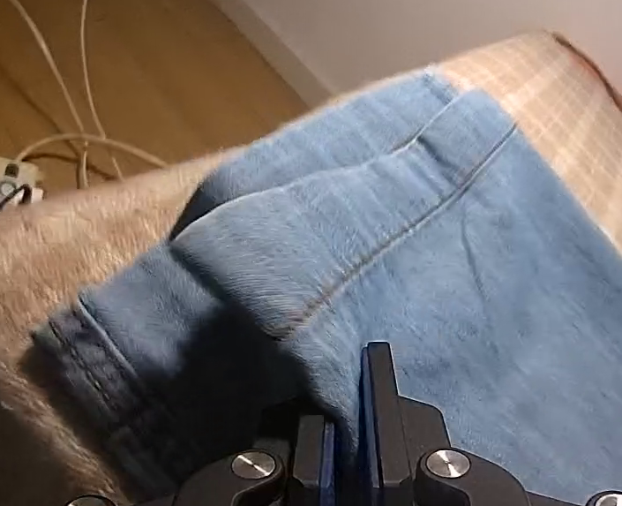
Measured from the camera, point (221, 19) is 774 mm away.
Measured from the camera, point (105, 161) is 543 mm away.
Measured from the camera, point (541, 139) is 298 mm away.
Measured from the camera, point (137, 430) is 101 mm away.
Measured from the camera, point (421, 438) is 89 mm away.
